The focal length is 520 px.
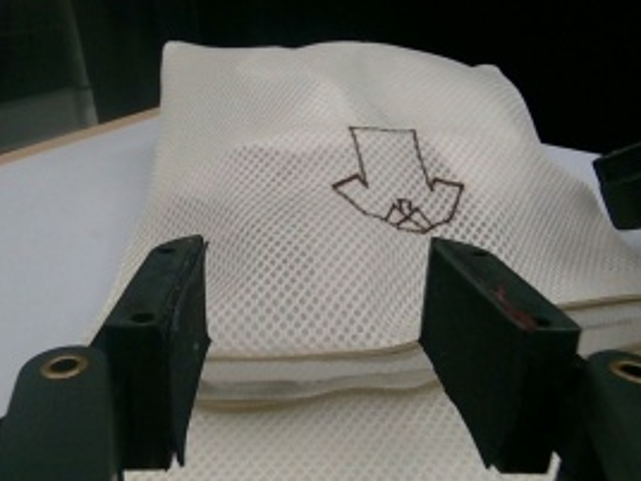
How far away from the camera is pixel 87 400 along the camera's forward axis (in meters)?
0.06

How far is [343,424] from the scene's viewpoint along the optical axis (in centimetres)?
20.6

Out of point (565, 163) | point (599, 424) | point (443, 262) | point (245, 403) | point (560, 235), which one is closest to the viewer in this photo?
point (599, 424)

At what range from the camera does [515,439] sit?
0.258 ft

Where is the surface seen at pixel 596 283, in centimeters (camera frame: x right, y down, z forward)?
(13.0, 2.1, 25.9)

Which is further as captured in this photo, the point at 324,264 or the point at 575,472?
the point at 324,264

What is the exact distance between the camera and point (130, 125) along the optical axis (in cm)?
51.2

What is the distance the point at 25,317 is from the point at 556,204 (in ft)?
0.92

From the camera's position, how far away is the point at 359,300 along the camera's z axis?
0.21 m

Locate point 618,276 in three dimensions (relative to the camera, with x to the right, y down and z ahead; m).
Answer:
(0.143, 0.018, 0.266)

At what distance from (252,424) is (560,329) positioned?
0.15 meters

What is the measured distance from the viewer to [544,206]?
0.911 feet

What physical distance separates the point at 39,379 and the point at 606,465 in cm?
6.8

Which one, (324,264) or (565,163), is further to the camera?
(565,163)

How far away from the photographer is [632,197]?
0.846 feet

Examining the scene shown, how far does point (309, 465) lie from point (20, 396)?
152 mm

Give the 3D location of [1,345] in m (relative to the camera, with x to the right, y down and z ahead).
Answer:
(-0.154, 0.051, 0.233)

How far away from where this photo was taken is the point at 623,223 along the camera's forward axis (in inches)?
10.32

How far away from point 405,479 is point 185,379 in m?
0.14

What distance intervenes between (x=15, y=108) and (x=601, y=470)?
176.6 centimetres

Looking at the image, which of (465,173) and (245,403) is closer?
(245,403)

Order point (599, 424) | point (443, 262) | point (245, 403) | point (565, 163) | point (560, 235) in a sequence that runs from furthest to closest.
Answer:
point (565, 163), point (560, 235), point (245, 403), point (443, 262), point (599, 424)

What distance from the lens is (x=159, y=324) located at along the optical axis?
68 mm
